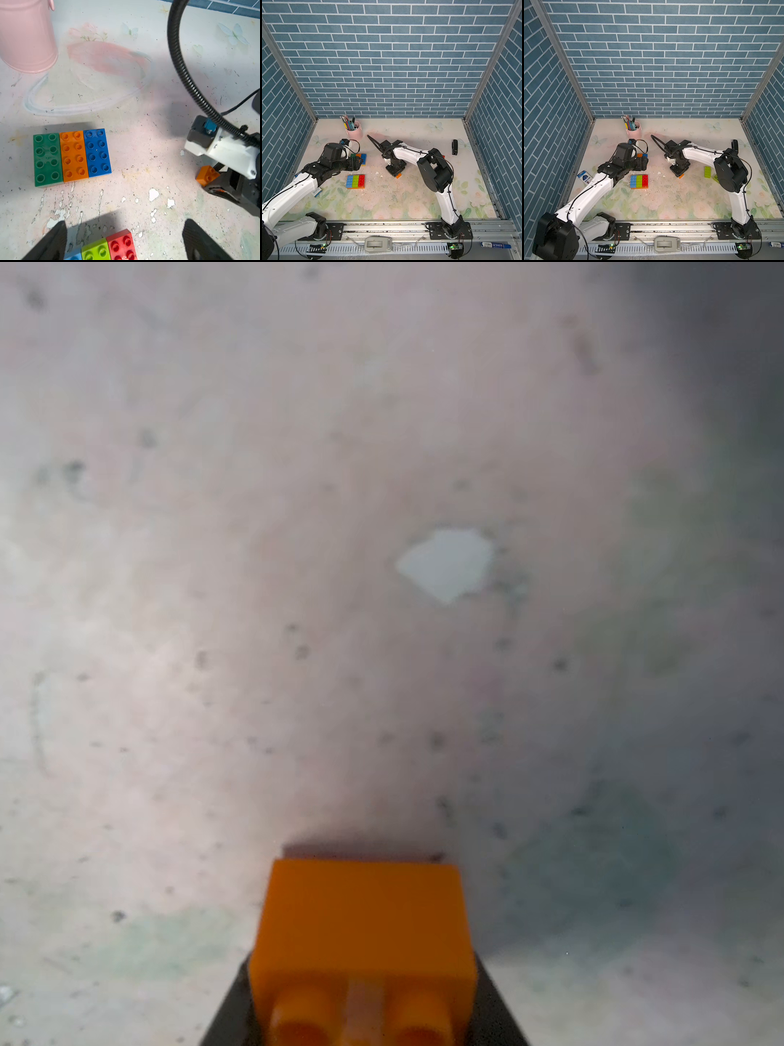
Sideways distance, fingertips to the orange brick located at <362, 916>? Reply in plain English.
Answer: The TCP must translate sideways to align with the orange brick located at <362, 916>, by 0.2 centimeters right.
How far is the orange brick located at <362, 916> from the tool's pointing line, up or down, in the wrist camera image? Reply in plain English.
Answer: The gripper's vertical error to the orange brick located at <362, 916>, expressed in its own frame, is 2.3 centimeters up.
